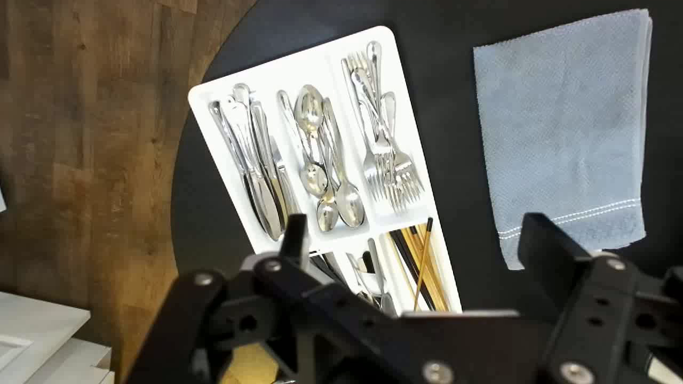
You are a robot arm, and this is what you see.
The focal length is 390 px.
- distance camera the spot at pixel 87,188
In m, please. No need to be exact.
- Its depth is about 1.53 metres.
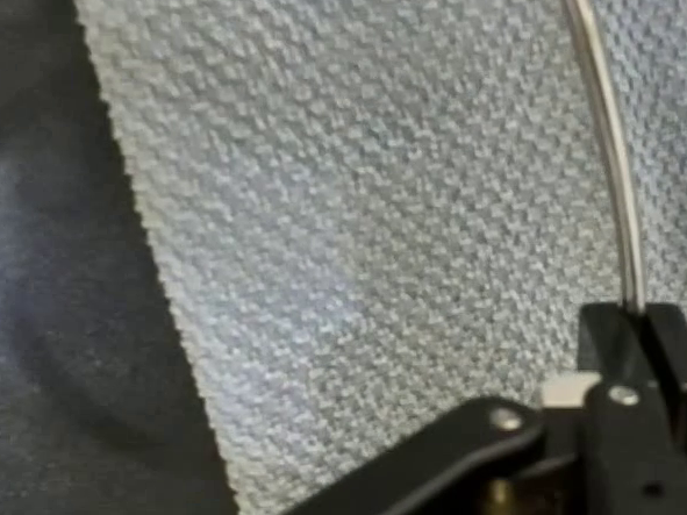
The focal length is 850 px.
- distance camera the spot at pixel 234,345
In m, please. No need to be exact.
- Its depth is about 0.18 metres.
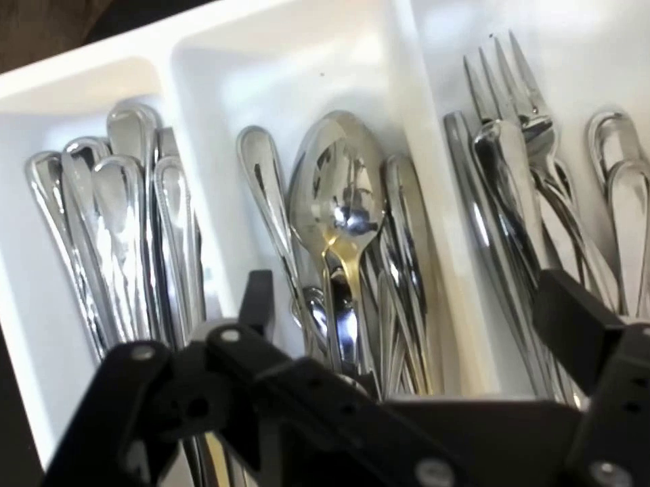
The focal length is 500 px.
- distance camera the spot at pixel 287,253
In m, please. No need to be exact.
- Its depth is about 0.23 metres.
